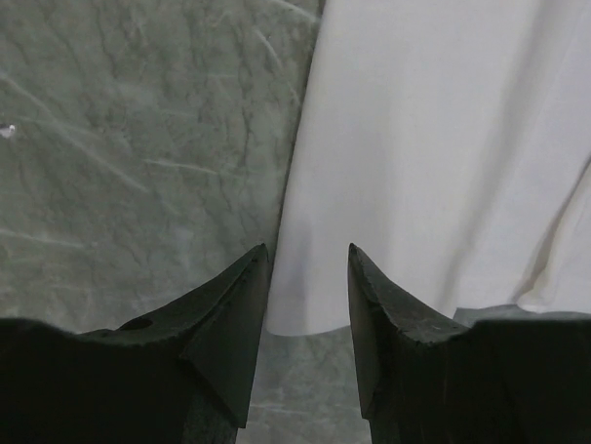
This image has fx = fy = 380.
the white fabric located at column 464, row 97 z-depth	0.18 metres
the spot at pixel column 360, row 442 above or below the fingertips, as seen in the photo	below
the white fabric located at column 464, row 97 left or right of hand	right
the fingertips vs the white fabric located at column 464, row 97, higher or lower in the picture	lower
